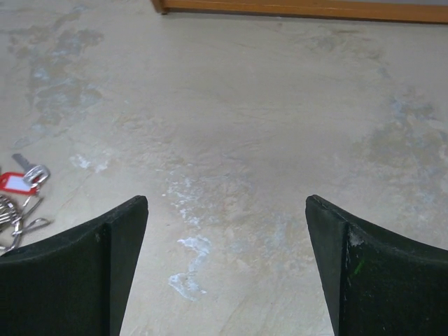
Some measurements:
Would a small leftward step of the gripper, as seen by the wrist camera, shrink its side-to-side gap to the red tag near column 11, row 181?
Yes
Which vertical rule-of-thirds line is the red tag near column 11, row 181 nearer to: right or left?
Left
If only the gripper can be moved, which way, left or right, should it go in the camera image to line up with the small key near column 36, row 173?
Left
